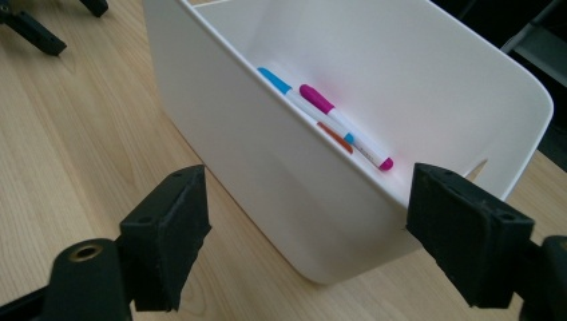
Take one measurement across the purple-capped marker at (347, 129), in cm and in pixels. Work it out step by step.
Physical size ≈ 13.4 cm
Edge pixels: (300, 87), (389, 167)
Apparent size = √((389 - 300)² + (167 - 87)²) = 120 px
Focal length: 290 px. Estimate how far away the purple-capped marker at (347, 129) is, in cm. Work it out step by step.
Distance from the camera = focal length × physical size / apparent size = 290 × 13.4 / 120 = 32.4 cm
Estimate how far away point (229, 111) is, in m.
0.181
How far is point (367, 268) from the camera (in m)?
0.177
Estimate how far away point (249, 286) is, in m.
0.221
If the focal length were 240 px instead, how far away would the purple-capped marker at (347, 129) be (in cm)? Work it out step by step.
Distance from the camera = focal length × physical size / apparent size = 240 × 13.4 / 120 = 26.8 cm
